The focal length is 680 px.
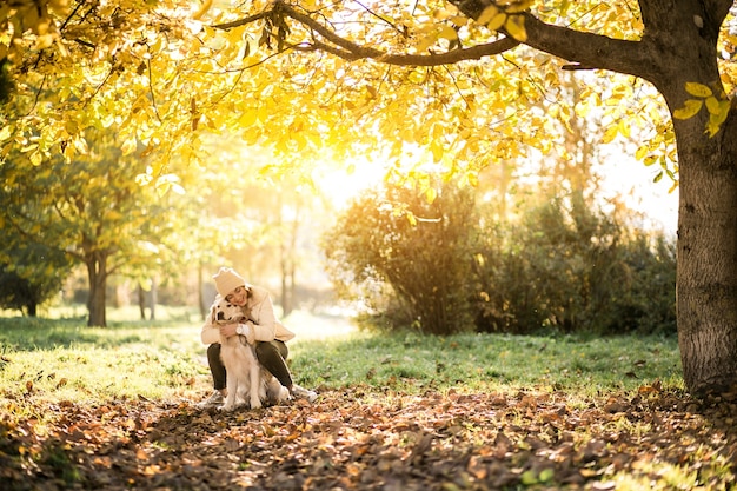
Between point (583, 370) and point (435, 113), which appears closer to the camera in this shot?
point (435, 113)

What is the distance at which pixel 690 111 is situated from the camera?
450 cm

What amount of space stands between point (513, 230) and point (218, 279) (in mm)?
10147

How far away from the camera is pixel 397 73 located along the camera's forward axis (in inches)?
289

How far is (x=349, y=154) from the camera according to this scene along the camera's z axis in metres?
8.84

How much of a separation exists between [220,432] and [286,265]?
2725cm

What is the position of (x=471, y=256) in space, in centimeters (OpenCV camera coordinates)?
(225, 23, 1480)

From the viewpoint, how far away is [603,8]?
718 centimetres

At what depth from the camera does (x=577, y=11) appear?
306 inches

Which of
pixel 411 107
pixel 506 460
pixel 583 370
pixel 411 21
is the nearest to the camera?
pixel 506 460

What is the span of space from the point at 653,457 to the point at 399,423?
1.88 metres

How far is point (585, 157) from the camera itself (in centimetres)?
2175

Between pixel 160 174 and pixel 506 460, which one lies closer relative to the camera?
pixel 506 460

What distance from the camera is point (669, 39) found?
578 centimetres

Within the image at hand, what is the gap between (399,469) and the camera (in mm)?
4113

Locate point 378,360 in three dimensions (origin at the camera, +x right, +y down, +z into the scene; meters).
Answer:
(0.15, 1.78, 10.47)

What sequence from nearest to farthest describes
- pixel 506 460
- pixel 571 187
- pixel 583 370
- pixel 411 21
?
pixel 506 460 < pixel 411 21 < pixel 583 370 < pixel 571 187

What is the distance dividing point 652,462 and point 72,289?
36385mm

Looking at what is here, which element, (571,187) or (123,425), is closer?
(123,425)

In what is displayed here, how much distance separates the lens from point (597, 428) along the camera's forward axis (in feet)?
16.7

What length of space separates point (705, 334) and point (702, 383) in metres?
0.43

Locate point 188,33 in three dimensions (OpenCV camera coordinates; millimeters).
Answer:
(-1583, -1869, 5984)

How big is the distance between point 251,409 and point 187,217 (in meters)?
10.9
